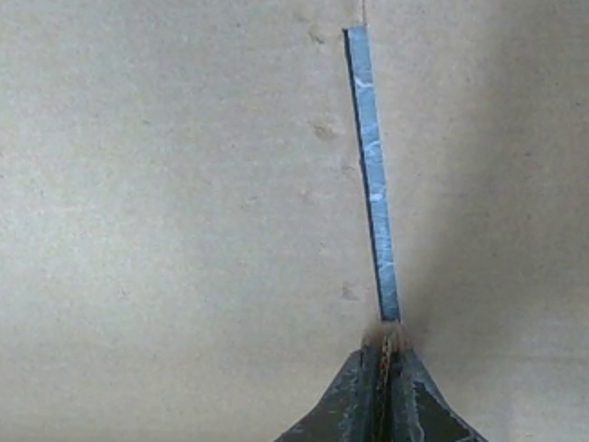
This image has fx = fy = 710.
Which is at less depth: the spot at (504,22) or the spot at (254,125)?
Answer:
The spot at (504,22) is nearer.
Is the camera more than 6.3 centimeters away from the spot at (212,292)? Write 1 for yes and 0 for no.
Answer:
1
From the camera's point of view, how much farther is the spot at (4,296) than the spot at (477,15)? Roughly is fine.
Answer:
Around 6 centimeters, I think.
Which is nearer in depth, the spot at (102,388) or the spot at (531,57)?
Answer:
The spot at (531,57) is closer to the camera.
